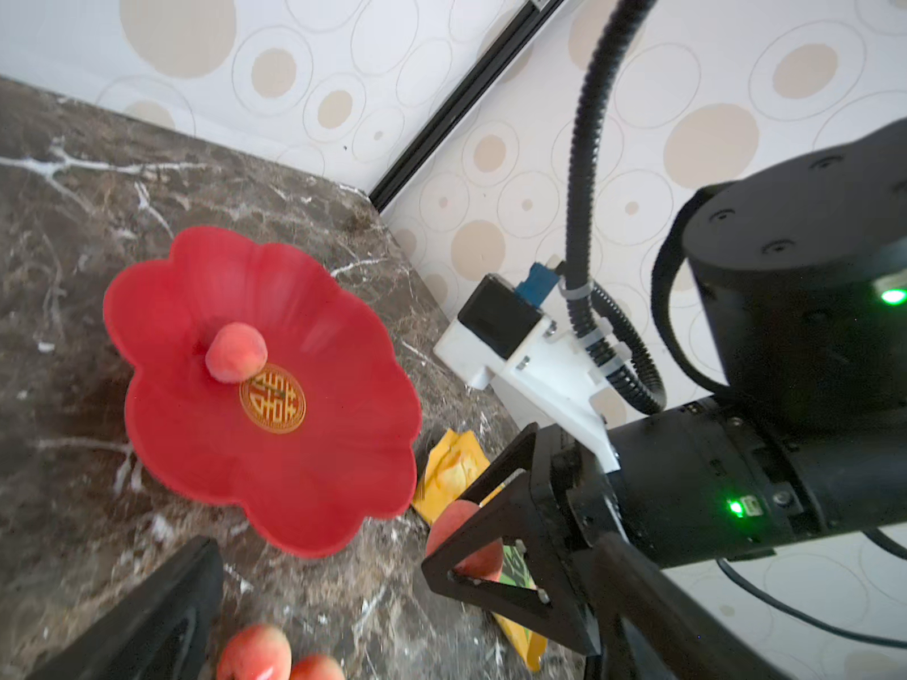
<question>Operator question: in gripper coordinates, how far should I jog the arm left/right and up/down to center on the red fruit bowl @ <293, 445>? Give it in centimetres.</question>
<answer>8.9 cm to the left; 12.3 cm down</answer>
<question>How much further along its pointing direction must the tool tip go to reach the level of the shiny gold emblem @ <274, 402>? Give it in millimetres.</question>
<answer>199 mm</answer>
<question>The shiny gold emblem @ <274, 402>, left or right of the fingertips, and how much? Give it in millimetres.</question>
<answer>107 mm to the left</answer>
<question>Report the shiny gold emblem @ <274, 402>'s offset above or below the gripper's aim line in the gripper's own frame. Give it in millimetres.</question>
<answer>100 mm down</answer>
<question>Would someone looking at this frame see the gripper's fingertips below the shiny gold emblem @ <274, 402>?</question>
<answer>yes</answer>
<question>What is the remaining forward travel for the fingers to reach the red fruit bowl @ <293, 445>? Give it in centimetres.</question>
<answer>17.7 cm</answer>
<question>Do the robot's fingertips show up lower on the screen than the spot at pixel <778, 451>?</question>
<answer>yes</answer>
